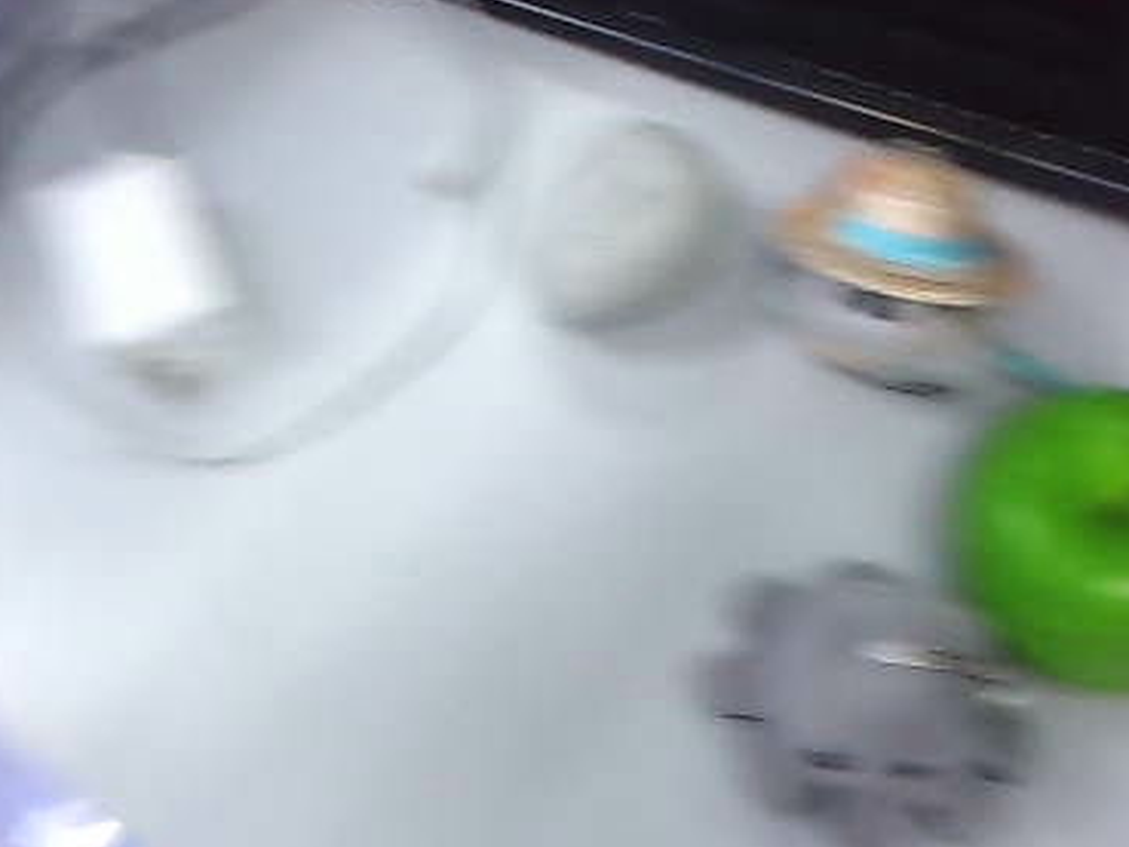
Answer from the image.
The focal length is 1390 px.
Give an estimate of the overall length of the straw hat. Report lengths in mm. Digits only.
63
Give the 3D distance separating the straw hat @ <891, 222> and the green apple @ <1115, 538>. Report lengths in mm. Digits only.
110
